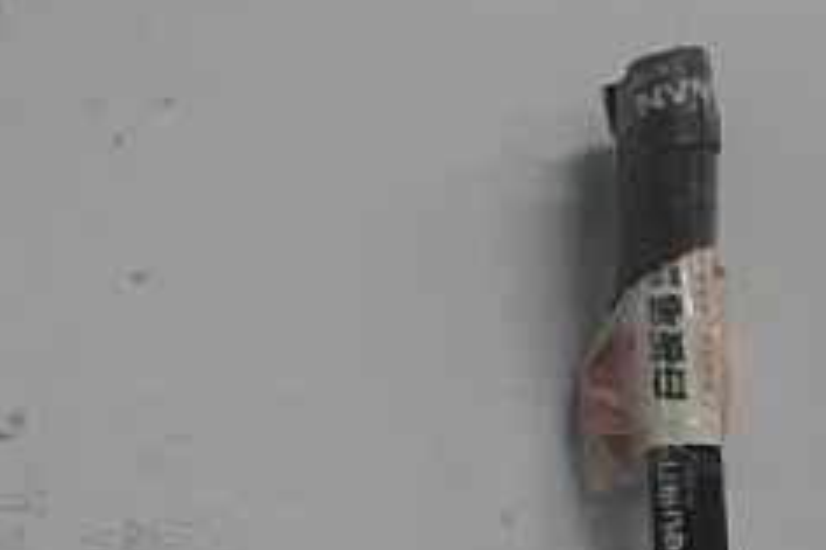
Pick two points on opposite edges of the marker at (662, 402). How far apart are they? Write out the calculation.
Actual span: about 2.9 cm
Edges: (582, 404), (726, 402)
Span in pixels = sqrt((726 - 582)^2 + (404 - 402)^2) = 144 px
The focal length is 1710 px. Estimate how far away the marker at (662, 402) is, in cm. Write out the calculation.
Distance from the camera = focal length * actual span / span in pixels = 1710 * 2.9 / 144 = 34.4 cm
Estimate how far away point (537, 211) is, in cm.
36.0
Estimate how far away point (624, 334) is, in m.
0.339
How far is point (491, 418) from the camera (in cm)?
35.0
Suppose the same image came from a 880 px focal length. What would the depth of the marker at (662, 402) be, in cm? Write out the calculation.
Distance from the camera = focal length * actual span / span in pixels = 880 * 2.9 / 144 = 17.7 cm
